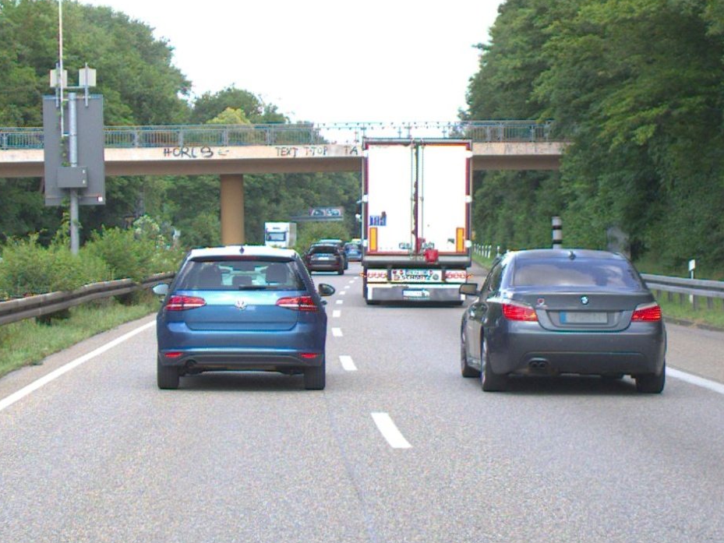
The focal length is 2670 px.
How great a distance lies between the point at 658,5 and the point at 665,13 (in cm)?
50

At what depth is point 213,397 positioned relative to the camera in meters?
26.9

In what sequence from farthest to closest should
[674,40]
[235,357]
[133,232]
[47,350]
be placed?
[674,40]
[133,232]
[47,350]
[235,357]

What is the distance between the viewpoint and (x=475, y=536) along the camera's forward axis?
14.4 m

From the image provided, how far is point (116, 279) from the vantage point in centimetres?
5204

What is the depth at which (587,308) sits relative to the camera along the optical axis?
2533 cm

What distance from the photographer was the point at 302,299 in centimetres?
2593

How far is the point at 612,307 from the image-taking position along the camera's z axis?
1000 inches

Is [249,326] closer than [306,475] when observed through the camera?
No

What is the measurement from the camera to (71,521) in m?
15.0

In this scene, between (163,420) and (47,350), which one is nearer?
(163,420)

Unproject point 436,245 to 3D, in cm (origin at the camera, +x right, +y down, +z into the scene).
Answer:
(175, -61, 6247)

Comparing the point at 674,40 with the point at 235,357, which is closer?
the point at 235,357

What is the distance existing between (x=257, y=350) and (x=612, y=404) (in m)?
3.47

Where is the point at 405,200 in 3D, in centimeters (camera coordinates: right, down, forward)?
(101, -165, 6252)

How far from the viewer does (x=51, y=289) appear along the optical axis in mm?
42224

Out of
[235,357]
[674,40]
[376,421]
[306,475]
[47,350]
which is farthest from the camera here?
[674,40]

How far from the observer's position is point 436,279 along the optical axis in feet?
205

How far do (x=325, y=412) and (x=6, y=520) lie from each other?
395 inches

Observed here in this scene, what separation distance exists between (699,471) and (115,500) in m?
4.49

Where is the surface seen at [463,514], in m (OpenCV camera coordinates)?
(0.59, 1.41, 15.63)

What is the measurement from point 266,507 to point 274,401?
34.2ft

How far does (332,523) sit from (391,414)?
930 centimetres
